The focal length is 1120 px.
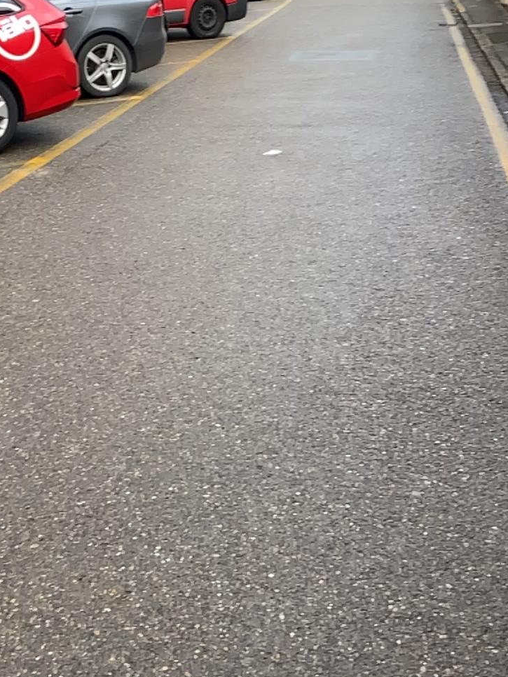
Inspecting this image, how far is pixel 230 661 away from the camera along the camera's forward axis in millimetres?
2519

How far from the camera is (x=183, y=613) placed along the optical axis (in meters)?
2.68

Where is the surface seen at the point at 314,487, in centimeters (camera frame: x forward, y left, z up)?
(330, -17, -43)

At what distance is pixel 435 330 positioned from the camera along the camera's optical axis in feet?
14.8

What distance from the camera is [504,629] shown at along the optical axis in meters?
2.66

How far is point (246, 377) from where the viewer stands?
4.06m

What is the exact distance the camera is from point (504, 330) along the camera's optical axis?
4502 millimetres

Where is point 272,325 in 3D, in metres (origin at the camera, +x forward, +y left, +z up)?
(4.57, -0.07, 0.05)

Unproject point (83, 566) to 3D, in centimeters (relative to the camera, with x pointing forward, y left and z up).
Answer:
(286, 43, -58)

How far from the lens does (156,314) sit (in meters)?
4.66

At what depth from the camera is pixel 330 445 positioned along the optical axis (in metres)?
3.56

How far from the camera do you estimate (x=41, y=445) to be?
3.52 metres
